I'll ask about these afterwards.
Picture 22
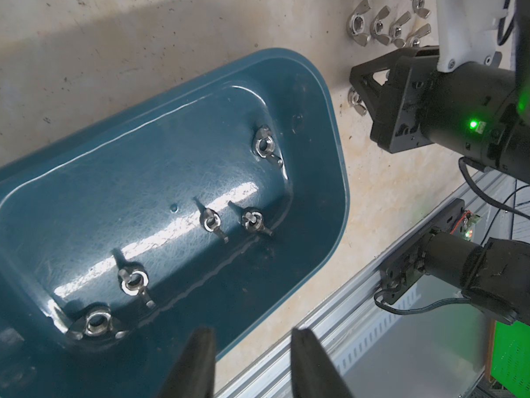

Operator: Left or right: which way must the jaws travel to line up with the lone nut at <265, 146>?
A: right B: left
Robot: A
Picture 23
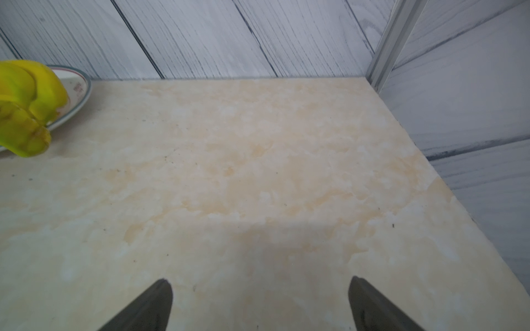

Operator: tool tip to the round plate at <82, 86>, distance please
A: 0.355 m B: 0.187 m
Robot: A
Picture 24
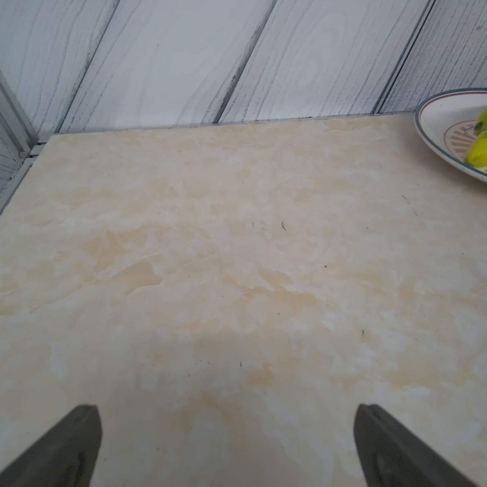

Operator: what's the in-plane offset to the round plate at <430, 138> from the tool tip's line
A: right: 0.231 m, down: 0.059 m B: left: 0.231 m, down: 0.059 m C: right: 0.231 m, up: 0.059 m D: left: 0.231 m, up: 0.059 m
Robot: C
